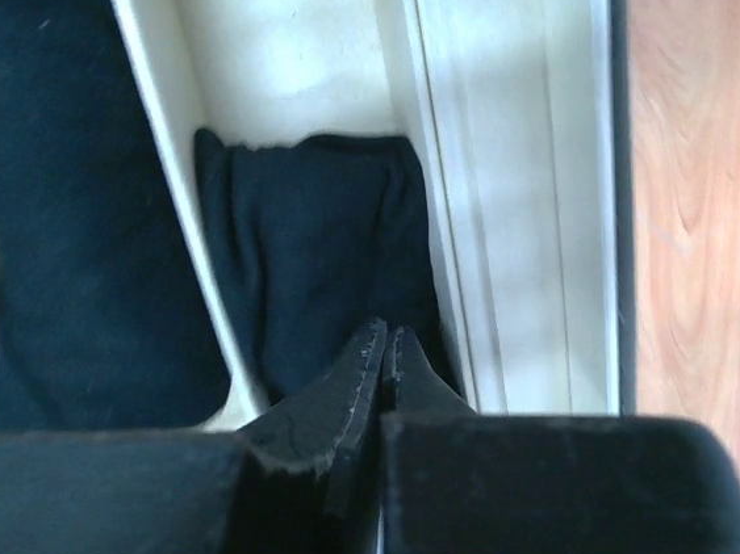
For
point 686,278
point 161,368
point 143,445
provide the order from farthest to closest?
1. point 686,278
2. point 161,368
3. point 143,445

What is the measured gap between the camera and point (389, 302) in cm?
16.3

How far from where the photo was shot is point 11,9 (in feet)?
0.37

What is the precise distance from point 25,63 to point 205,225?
4.7cm

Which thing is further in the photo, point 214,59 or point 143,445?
point 214,59

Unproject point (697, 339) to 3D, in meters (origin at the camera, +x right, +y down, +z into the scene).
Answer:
(0.138, 0.026, 0.228)

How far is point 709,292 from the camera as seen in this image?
0.721 feet

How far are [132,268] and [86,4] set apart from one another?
0.181 ft

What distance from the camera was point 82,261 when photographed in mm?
125

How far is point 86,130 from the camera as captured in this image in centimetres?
12.1

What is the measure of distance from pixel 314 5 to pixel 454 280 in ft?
0.29

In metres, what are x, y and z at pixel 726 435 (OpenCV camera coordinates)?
(0.166, 0.074, 0.252)

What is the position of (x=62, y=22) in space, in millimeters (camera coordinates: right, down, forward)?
(-61, -51, 115)

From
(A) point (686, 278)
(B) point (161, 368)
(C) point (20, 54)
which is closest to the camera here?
(C) point (20, 54)

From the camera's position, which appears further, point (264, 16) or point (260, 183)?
point (264, 16)

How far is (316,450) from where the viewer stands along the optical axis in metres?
0.07

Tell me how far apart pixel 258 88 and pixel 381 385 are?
0.10 metres

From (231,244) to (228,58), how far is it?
2.36 inches

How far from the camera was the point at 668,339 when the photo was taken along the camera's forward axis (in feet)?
0.74

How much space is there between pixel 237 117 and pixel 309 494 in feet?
0.46

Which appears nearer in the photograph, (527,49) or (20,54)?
(20,54)

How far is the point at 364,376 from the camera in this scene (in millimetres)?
105

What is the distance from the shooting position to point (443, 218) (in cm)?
15.2
